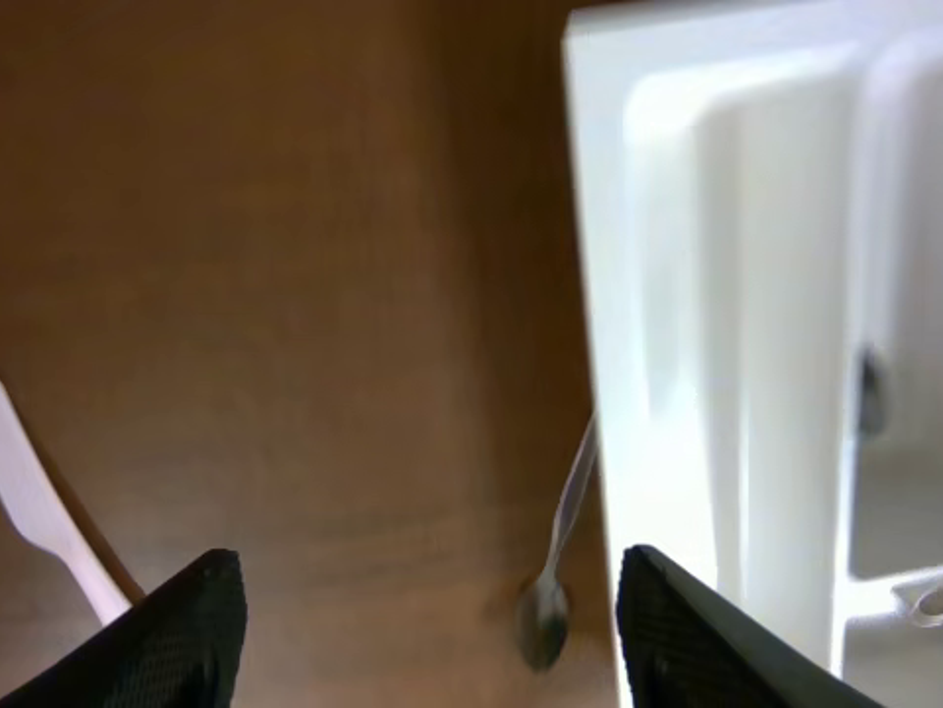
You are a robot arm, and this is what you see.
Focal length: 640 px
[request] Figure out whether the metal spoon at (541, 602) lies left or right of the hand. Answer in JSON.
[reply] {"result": "right"}
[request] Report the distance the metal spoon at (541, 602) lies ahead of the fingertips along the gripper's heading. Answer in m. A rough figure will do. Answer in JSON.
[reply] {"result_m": 0.15}
